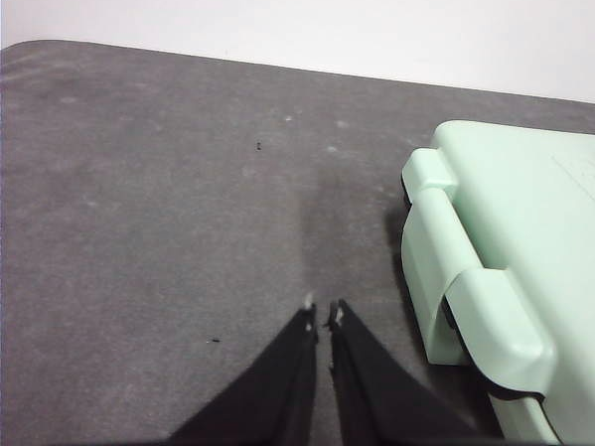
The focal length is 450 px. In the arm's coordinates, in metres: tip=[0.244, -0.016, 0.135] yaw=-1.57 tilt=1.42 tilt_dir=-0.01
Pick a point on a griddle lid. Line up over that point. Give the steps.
Griddle lid: pixel (526, 258)
Spot straight below the gripper: below the image
Offset right in the image ≈ 0.095 m
Offset up in the image ≈ 0.079 m
Image right, in the arm's axes = (cos(yaw), sin(yaw)) = (cos(-1.57), sin(-1.57)) = (0.001, -1.000)
Image up, in the arm's axes = (-sin(yaw), cos(yaw)) = (1.000, 0.001)
Move = offset right * image right + offset up * image up = 0.095 * (0.001, -1.000) + 0.079 * (1.000, 0.001) = (0.079, -0.095) m
Target = tip + move = (0.244, -0.016) + (0.079, -0.095) = (0.323, -0.111) m
Distance to move = sqrt(0.079^2 + (-0.095)^2) = 0.124 m
Lined up before the move (within 0.02 m)? 0.124 >= 0.02, so no
